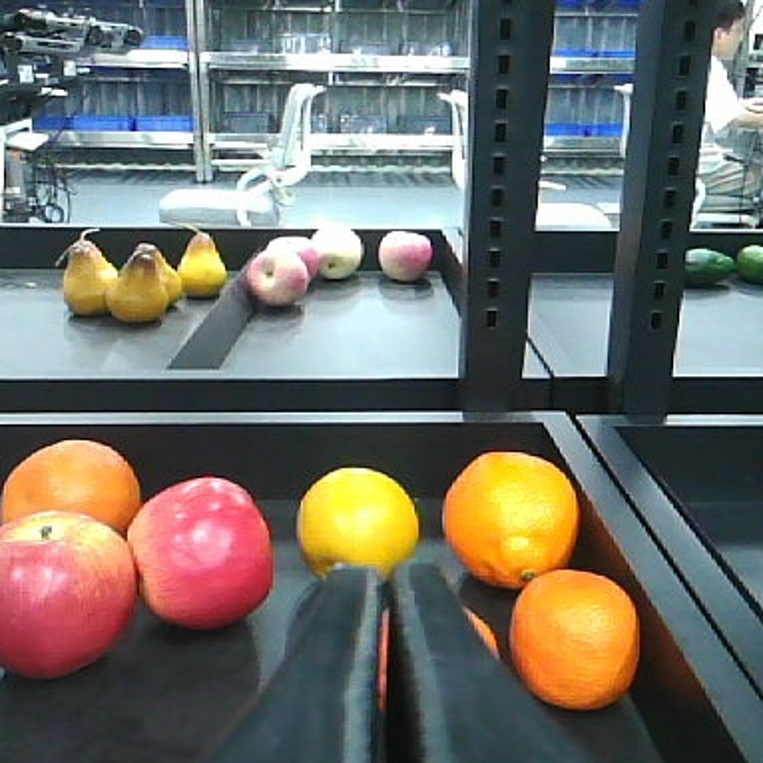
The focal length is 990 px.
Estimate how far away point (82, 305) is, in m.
1.320
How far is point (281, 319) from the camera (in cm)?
132.9
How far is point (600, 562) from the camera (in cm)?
64.0
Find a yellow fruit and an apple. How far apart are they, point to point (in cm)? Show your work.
Yellow fruit: pixel (357, 516), depth ~ 65.6 cm
Apple: pixel (52, 586), depth ~ 56.6 cm
Difference in the image plane ~ 17.2 cm
Depth difference = 65.6 - 56.6 = 9.0 cm
Distance = sqrt(difference in the image plane**2 + depth difference**2) = sqrt(17.2**2 + 9.0**2) = 19.4 cm
